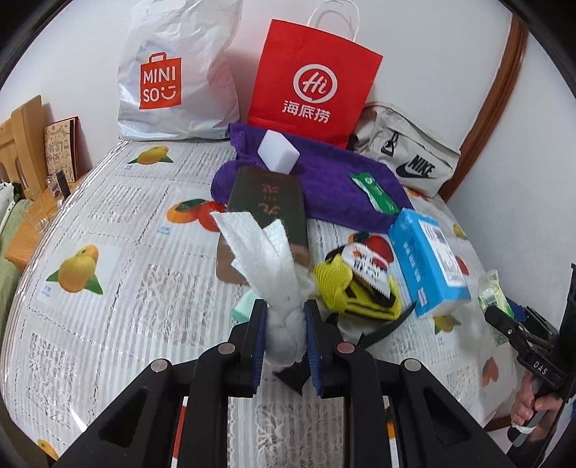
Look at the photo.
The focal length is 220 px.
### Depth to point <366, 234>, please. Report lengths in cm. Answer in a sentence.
Looking through the camera, point <366, 234> is about 32.5cm away.

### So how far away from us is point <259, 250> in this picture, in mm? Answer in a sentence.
Looking through the camera, point <259, 250> is about 123mm away.

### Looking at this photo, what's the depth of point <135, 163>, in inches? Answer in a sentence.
The distance between the lens and point <135, 163> is 11.5in.

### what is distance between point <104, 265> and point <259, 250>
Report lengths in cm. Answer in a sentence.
The distance from point <104, 265> to point <259, 250> is 18.9cm.

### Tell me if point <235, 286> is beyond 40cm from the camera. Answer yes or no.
no

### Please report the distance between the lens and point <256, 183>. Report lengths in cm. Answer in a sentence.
The camera is separated from point <256, 183> by 22.7cm.

